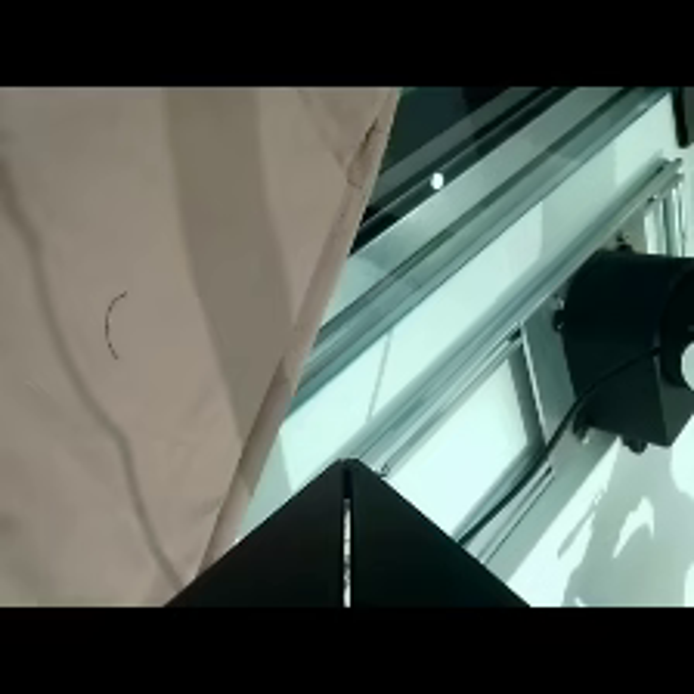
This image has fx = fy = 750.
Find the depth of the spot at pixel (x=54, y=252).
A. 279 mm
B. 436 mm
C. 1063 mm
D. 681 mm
A. 279 mm
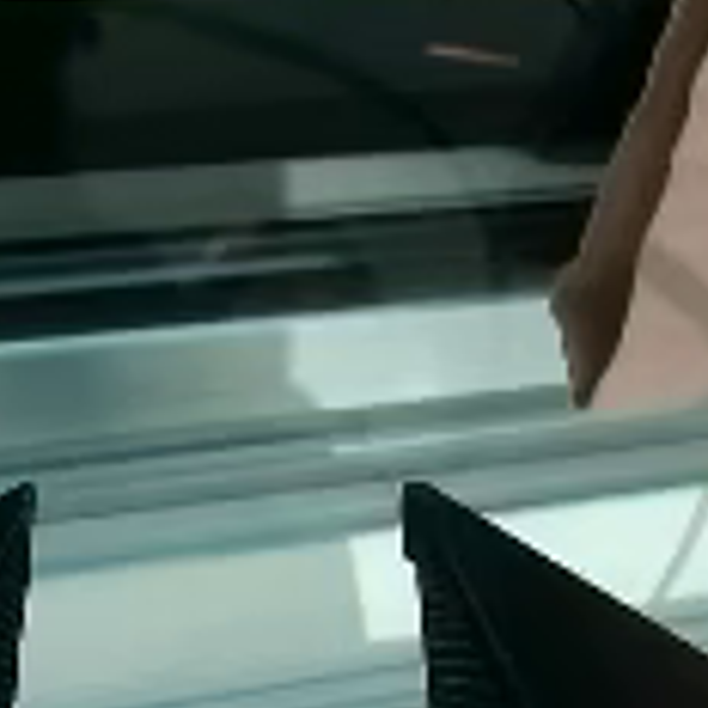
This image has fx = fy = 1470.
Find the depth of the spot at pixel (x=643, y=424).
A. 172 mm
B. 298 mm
B. 298 mm
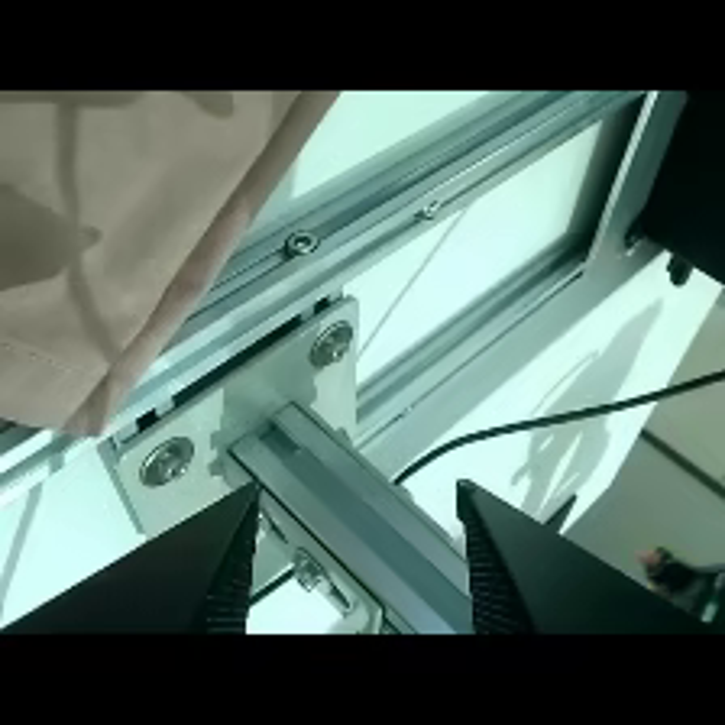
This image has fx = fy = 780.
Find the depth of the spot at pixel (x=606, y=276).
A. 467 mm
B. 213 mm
A. 467 mm
